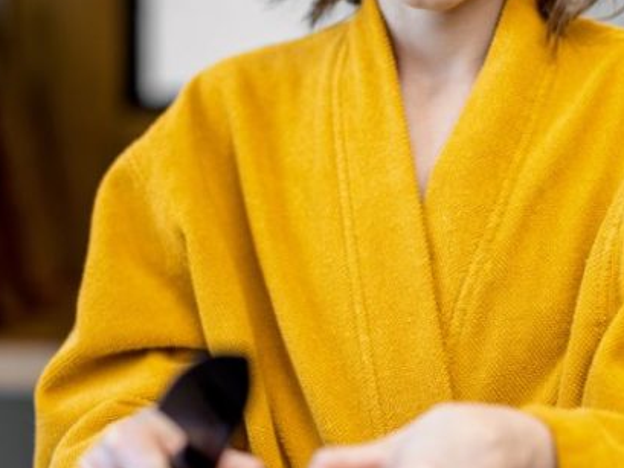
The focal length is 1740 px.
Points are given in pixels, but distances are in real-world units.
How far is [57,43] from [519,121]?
170 cm

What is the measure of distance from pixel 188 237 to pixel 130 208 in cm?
7

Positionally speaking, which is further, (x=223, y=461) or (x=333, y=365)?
(x=333, y=365)

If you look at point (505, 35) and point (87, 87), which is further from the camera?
point (87, 87)

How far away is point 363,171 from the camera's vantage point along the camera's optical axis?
4.20 feet

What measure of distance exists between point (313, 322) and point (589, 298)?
211 mm

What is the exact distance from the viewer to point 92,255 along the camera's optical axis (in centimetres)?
132

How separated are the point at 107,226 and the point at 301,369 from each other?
0.19 meters

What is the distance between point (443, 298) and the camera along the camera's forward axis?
1.24 metres

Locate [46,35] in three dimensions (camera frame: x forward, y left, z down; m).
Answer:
(2.83, 0.43, -0.32)

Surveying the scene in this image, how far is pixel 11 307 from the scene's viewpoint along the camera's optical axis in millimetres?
2486

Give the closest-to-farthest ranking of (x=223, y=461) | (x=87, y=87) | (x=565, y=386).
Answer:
(x=223, y=461) → (x=565, y=386) → (x=87, y=87)

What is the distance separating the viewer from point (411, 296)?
123 cm

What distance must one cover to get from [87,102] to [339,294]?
5.41 feet

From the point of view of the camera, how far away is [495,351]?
122 centimetres

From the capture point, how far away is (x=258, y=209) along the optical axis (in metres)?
1.29

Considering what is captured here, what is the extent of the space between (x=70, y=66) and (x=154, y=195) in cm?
158

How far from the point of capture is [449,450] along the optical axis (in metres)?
0.91

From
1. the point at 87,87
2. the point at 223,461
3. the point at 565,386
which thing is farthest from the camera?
the point at 87,87

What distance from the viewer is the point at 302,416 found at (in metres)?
1.28

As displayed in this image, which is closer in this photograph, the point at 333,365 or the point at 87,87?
the point at 333,365

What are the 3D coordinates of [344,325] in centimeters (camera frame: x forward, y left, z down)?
(126, -2, 7)

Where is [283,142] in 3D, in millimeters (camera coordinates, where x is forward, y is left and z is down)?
(1326, 22, -70)
